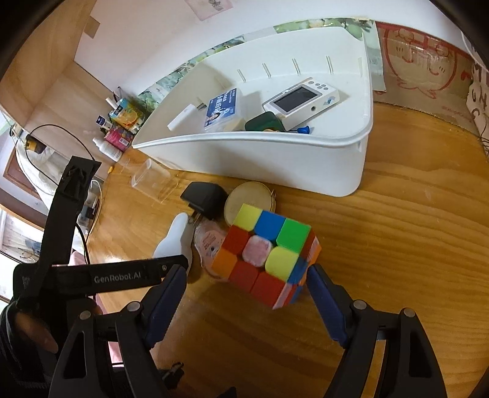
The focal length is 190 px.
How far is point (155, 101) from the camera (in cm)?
47.9
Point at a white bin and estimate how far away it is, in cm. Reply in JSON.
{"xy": [325, 160], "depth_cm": 10.9}
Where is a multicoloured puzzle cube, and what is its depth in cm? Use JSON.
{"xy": [267, 252], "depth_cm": 11.4}
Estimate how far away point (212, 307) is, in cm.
17.6
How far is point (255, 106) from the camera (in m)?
0.264
